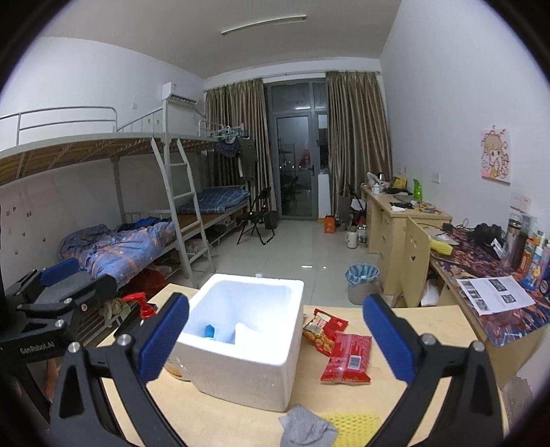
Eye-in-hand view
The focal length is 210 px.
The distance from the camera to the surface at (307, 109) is 3.24 m.
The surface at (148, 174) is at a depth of 2.51 m.
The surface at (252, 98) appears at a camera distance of 3.21 m.
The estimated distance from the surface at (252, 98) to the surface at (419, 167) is 2.96 m.
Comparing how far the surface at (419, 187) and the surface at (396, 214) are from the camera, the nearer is the surface at (396, 214).
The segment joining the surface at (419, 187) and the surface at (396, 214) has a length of 0.90 m.
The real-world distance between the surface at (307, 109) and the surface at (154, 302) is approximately 3.74 m.
